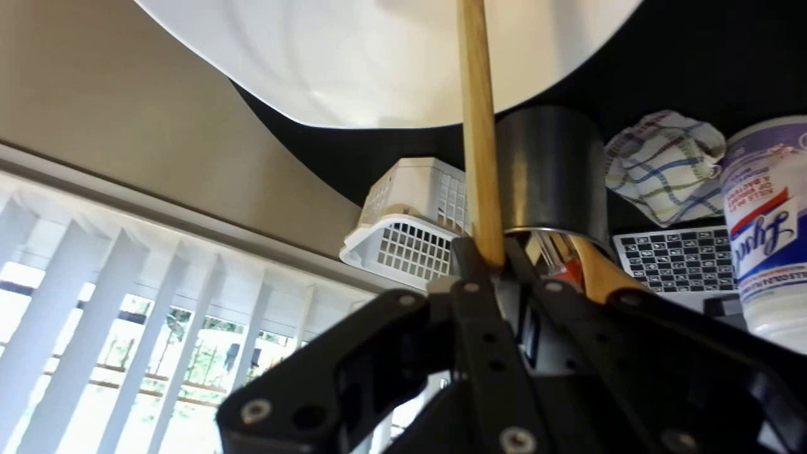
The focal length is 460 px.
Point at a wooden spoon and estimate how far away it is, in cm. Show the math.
Position in the image: (478, 114)
Edges: (463, 135), (495, 132)
Size in pixels = sqrt((495 - 463)**2 + (135 - 132)**2) = 32 px
Actual size ~ 1.1 cm
Distance from the camera = focal length * actual size / size in pixels = 460 * 1.1 / 32 = 15.8 cm
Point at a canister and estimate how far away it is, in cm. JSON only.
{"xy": [766, 234], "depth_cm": 42.0}
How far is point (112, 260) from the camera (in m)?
0.662
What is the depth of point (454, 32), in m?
0.342
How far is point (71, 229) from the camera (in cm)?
64.7
